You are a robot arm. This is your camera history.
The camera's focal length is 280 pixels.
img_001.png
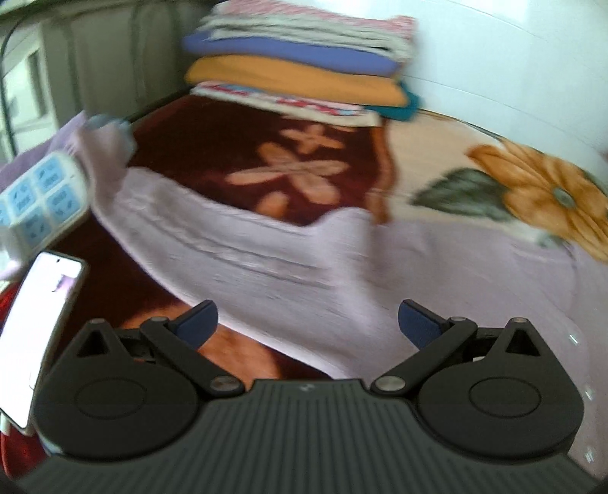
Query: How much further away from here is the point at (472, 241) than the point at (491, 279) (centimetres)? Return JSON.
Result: {"estimate_cm": 3.8}
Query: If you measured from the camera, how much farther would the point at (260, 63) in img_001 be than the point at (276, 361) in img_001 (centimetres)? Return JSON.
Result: {"estimate_cm": 29.7}
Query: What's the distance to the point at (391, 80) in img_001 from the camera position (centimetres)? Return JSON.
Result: {"estimate_cm": 46.9}
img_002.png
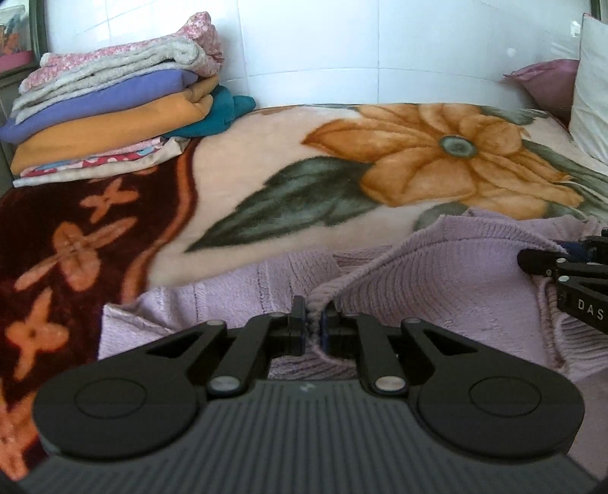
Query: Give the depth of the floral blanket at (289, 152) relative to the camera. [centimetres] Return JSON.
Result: {"estimate_cm": 41.2}
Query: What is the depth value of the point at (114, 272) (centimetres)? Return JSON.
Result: {"estimate_cm": 21.8}
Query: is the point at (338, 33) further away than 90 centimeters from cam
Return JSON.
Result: {"estimate": false}
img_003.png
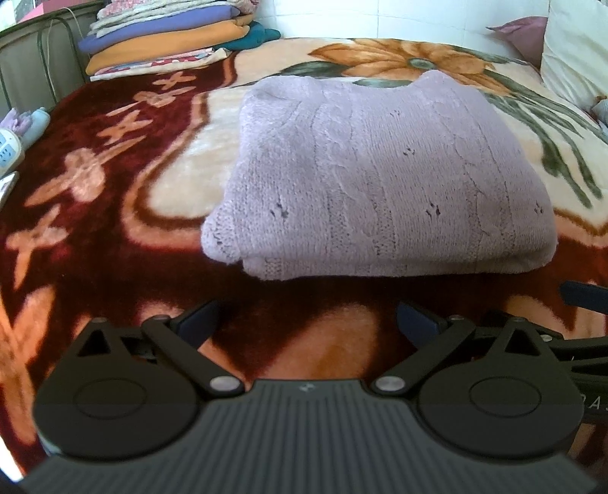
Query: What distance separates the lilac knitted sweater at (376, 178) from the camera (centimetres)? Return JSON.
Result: {"estimate_cm": 14.6}
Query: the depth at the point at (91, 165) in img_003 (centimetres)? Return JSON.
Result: {"estimate_cm": 26.8}
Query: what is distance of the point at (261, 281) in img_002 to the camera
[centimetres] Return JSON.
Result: {"estimate_cm": 19.2}
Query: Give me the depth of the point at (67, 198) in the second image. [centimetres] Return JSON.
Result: {"estimate_cm": 32.5}
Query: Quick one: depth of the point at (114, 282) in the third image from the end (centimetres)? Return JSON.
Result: {"estimate_cm": 20.1}
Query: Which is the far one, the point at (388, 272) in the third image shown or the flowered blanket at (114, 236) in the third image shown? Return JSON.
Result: {"estimate": "flowered blanket at (114, 236) in the third image shown"}
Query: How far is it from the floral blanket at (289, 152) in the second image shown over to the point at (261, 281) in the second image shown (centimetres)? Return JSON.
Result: {"estimate_cm": 26.9}
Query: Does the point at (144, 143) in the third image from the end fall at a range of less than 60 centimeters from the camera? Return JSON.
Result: {"estimate": true}
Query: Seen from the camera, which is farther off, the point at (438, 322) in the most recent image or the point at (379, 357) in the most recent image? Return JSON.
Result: {"estimate": "point at (379, 357) in the most recent image"}
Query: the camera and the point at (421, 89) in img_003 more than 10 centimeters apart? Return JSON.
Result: {"estimate": true}
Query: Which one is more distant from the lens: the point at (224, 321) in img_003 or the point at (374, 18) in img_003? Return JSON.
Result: {"estimate": "point at (374, 18) in img_003"}
